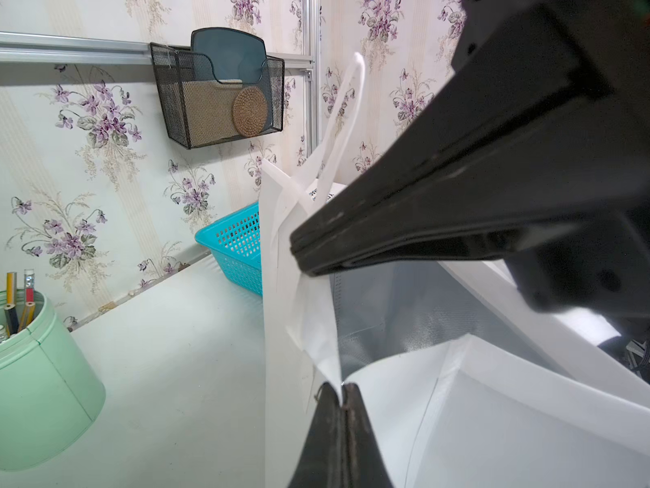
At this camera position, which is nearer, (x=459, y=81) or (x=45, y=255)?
(x=459, y=81)

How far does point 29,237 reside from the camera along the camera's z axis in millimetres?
453

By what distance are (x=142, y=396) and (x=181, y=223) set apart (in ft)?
1.176

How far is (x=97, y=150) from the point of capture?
19.42 inches

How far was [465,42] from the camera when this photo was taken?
8.8cm

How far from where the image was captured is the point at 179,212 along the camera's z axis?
63.7cm

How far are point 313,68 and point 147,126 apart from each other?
19.81 inches

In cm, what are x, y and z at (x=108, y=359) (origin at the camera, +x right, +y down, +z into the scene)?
(-32.7, 16.3, 44.0)

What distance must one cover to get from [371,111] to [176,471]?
834 millimetres

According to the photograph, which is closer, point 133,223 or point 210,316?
point 210,316

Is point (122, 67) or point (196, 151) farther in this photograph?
point (196, 151)

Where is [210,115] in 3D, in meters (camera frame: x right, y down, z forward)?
(-0.215, -0.229, 0.534)

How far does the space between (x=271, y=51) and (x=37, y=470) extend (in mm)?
828

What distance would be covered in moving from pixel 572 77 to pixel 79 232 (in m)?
0.652

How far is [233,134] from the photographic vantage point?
23.37 inches

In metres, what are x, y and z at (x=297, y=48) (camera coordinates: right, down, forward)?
(-0.076, -0.528, 0.787)

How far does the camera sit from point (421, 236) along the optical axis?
6.9 cm

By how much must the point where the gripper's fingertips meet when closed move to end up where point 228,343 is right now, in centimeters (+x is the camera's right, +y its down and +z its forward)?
(-16.2, 10.2, 36.4)

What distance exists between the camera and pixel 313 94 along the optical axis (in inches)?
33.87

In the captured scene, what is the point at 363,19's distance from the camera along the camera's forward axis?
2.350 ft

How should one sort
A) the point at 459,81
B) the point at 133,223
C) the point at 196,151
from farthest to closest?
the point at 196,151 → the point at 133,223 → the point at 459,81

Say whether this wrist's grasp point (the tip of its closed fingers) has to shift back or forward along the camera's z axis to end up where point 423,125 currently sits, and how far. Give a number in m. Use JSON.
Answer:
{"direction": "back", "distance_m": 0.030}

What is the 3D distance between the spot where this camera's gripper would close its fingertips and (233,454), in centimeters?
31.9

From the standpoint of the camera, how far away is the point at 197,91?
497mm

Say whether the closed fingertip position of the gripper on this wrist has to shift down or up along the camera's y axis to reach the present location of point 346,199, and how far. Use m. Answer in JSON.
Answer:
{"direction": "up", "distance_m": 0.061}

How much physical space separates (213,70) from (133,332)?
45.3 centimetres

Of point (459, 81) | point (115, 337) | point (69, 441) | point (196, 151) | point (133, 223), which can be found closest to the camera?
point (459, 81)
